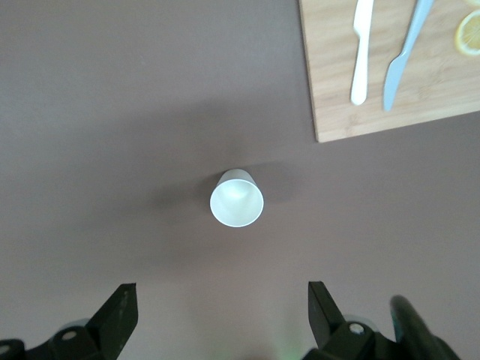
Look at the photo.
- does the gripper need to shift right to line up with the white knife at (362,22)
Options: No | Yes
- Yes
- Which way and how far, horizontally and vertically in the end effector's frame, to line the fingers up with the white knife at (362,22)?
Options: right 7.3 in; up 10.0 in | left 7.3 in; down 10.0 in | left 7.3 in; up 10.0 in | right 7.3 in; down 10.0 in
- right 7.3 in; up 10.0 in
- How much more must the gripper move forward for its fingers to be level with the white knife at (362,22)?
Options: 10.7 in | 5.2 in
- 10.7 in
